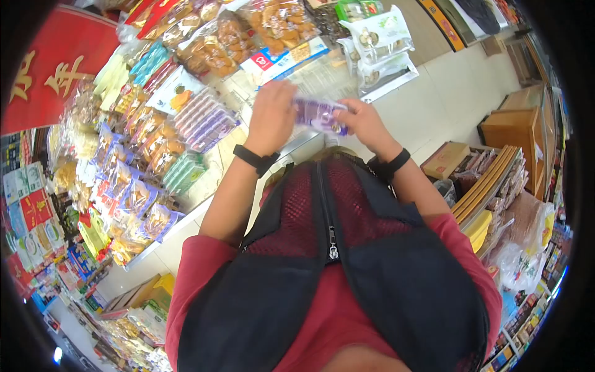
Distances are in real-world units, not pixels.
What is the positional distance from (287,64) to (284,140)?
0.266 meters

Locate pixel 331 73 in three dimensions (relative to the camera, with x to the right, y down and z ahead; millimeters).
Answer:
(133, -325, 491)

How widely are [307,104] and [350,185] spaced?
0.674 feet

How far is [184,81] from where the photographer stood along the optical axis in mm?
412

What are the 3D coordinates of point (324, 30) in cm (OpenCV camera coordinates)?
(11.1, -44.7, 41.9)

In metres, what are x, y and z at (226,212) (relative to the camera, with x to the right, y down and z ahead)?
(-0.105, 0.052, 0.320)

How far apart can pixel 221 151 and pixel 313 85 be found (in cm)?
34.8

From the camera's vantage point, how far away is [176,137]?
1.617 ft

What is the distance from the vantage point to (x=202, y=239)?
0.984ft

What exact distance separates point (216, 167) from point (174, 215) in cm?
21.9

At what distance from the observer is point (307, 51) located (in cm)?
43.4

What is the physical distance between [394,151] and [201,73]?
574mm

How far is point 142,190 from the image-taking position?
474 mm

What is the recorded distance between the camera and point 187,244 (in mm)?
293

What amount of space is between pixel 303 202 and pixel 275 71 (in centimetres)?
38.1

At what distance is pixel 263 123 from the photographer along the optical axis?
12.63 inches

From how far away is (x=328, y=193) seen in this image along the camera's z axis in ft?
0.864

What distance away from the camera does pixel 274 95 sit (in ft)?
1.031
